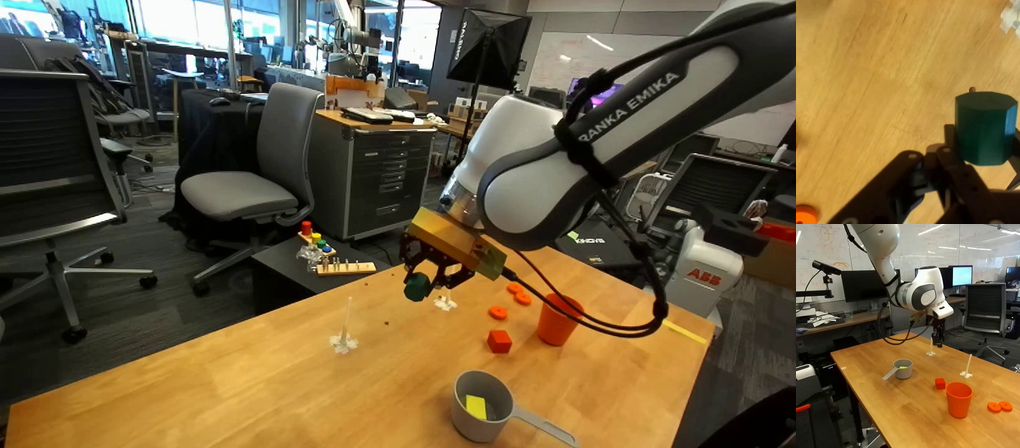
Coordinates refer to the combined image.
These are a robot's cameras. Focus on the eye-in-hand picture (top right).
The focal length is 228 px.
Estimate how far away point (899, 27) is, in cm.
22.3
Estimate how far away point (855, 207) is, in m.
0.084
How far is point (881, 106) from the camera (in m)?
0.249
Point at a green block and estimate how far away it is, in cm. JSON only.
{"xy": [984, 133], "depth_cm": 13.1}
